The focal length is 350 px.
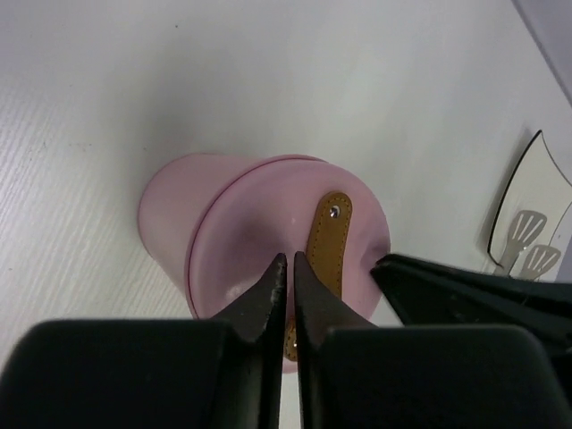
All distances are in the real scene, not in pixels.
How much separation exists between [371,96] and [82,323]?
1.247 feet

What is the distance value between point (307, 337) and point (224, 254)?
11.0 centimetres

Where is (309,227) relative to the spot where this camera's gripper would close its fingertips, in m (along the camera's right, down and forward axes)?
(0.010, -0.014, 0.009)

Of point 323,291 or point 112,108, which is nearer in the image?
point 323,291

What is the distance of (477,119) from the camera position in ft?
1.58

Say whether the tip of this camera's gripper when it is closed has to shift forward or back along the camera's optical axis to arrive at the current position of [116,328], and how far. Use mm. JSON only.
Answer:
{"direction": "back", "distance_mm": 115}

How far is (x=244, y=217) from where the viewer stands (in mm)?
148

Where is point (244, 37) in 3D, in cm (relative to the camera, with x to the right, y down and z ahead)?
(-3.9, -14.8, 28.9)

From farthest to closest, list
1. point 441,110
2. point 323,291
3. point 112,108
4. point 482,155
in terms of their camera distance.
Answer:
point 482,155, point 441,110, point 112,108, point 323,291

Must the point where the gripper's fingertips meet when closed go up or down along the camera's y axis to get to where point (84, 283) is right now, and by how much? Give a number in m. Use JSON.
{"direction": "down", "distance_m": 0.032}

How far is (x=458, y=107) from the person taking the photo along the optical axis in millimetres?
456

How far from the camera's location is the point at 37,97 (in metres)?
0.22

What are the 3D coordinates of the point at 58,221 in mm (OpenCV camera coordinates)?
(-162, 3, 242)

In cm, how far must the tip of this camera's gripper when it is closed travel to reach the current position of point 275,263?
2.0

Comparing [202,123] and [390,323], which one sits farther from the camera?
[390,323]

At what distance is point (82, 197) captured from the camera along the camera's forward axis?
24.7cm

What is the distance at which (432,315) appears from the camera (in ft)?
0.52

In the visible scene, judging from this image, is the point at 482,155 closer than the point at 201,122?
No

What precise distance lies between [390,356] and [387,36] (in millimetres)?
406

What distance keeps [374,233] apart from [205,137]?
6.80 inches

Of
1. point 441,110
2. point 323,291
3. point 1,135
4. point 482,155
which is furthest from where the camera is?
point 482,155

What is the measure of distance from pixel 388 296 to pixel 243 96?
0.687 ft

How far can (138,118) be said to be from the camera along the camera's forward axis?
0.26 m

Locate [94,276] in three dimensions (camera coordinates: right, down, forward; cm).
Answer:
(-14.7, 4.5, 26.0)

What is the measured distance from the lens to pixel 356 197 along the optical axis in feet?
0.56

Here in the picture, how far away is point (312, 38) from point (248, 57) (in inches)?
2.74

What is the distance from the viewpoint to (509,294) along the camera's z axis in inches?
6.01
